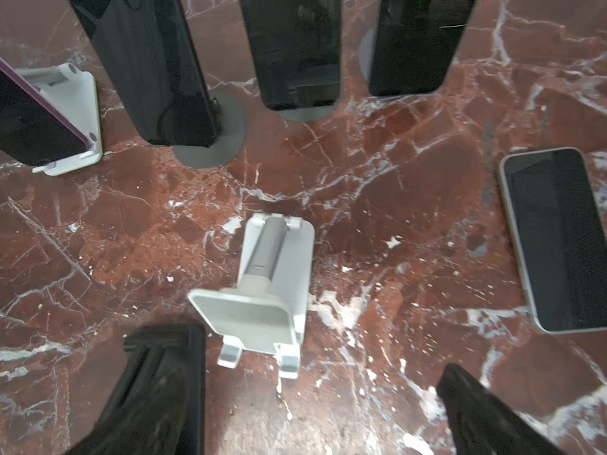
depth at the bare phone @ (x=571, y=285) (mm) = 217
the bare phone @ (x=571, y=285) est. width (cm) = 7.6
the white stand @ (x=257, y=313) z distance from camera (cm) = 16.1
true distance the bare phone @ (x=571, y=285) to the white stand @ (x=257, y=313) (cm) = 26.0
